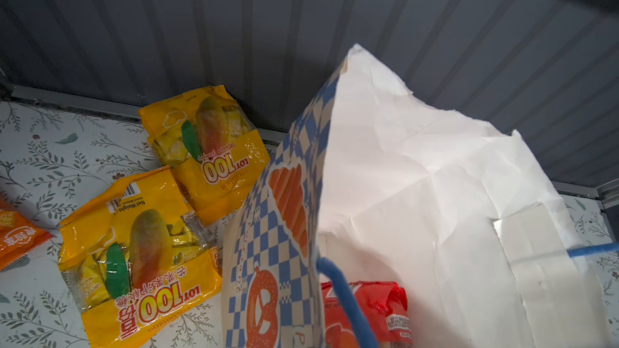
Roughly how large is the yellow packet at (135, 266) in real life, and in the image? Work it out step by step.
Physical size ≈ 16.1 cm
Edges: (95, 198), (168, 323)
Size in the image = √((168 - 95)² + (323 - 198)²) = 145 px
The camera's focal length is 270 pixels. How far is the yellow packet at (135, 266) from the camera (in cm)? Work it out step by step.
Depth = focal length · physical size / size in the image = 270 · 16.1 / 145 = 30.0 cm
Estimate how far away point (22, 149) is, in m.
0.365
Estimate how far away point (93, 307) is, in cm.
26.6
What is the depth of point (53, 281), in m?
0.321
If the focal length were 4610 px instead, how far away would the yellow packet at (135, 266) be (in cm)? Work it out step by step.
Depth = focal length · physical size / size in the image = 4610 · 16.1 / 145 = 511.9 cm
